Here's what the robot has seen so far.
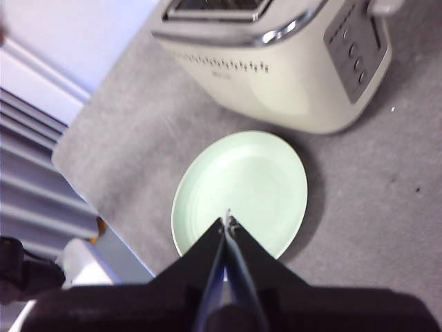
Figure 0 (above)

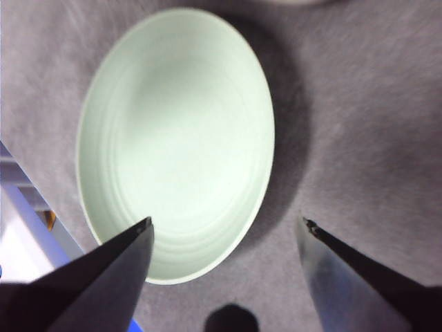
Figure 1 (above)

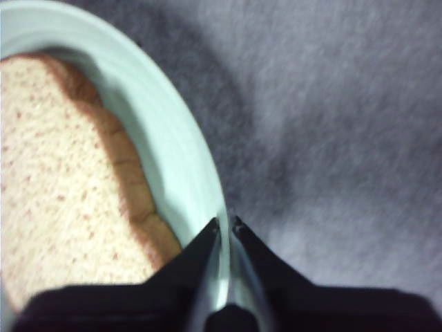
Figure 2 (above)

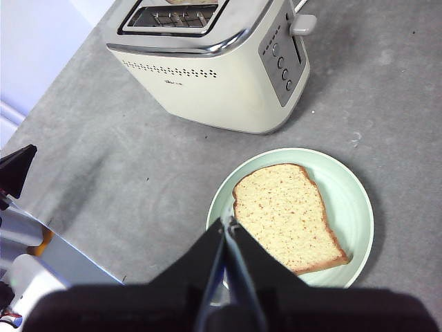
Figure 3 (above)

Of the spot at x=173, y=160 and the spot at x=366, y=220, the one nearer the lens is the spot at x=366, y=220.
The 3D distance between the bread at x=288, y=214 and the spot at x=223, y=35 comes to 0.219 meters.
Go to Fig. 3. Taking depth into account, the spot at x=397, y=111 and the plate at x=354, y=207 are 0.147 meters apart.
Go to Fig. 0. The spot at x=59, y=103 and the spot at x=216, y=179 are 1.182 meters apart.
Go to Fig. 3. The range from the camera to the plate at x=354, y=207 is 0.366 meters.
